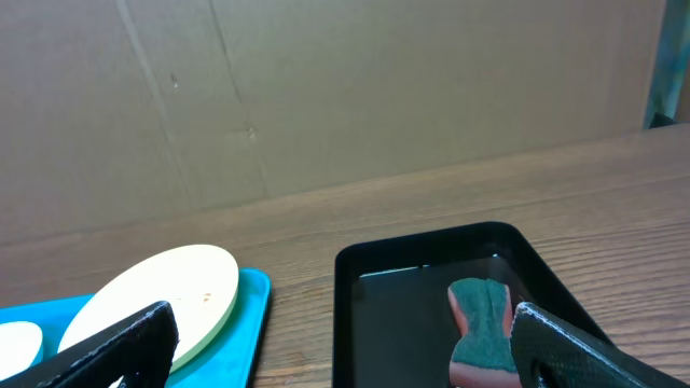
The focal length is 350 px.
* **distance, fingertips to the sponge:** 19.5cm
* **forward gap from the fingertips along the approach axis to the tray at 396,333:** 15.9cm
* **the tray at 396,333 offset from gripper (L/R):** 4.7cm to the right
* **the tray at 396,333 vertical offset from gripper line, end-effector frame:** 17.2cm down
